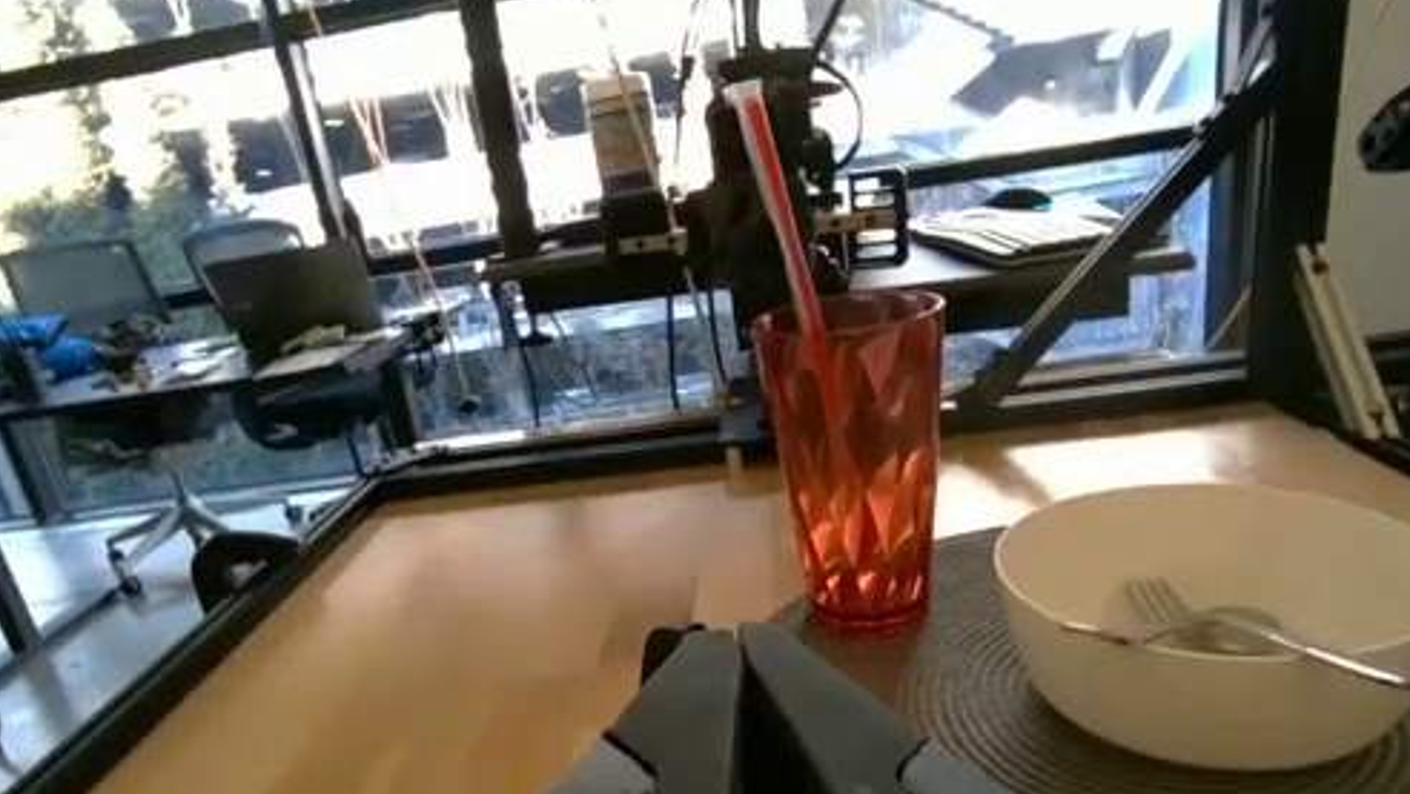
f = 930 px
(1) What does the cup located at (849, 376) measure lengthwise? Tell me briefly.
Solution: Estimated 171 mm.
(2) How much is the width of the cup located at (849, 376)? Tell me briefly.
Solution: Just about 75 mm.
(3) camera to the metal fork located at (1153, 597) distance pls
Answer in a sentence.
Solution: I'd estimate 436 mm.
